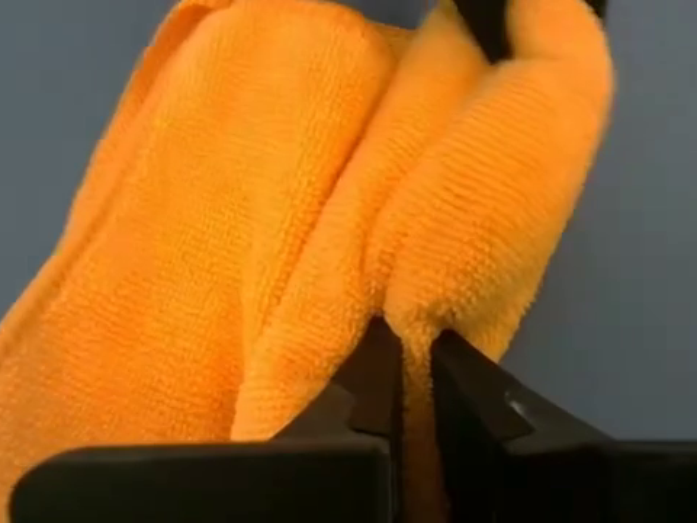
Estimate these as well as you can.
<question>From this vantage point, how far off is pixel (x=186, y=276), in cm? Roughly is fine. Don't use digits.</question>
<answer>Eleven centimetres</answer>
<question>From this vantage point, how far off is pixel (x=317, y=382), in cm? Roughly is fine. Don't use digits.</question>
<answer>Ten centimetres</answer>
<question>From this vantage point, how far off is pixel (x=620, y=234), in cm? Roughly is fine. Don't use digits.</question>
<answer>Eleven centimetres</answer>
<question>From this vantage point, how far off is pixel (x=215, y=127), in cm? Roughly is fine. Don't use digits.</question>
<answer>Twelve centimetres</answer>
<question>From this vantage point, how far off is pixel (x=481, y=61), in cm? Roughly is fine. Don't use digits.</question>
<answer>Twelve centimetres</answer>
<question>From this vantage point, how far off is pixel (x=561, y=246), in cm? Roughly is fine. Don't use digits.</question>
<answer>Eleven centimetres</answer>
